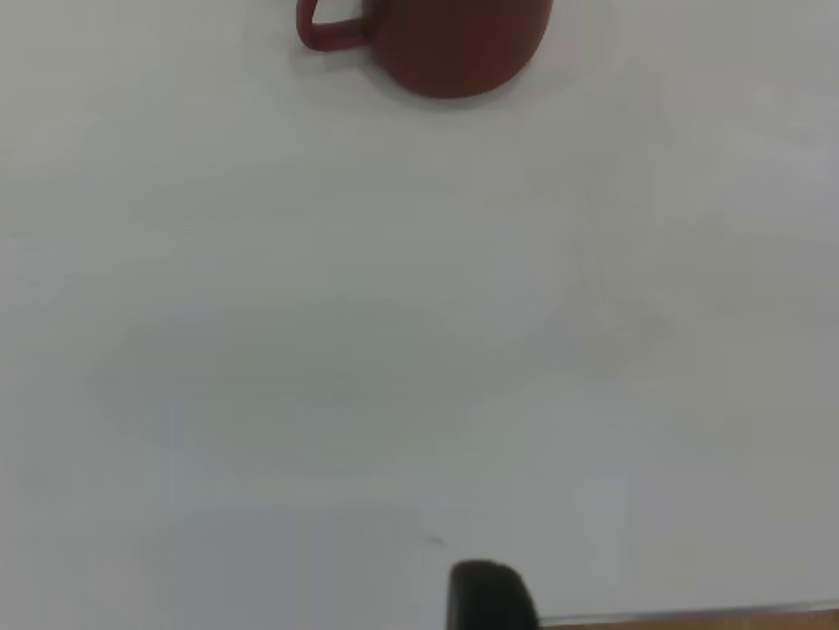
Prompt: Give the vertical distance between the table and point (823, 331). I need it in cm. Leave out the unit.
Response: 0.0

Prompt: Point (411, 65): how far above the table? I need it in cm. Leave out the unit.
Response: 2.4

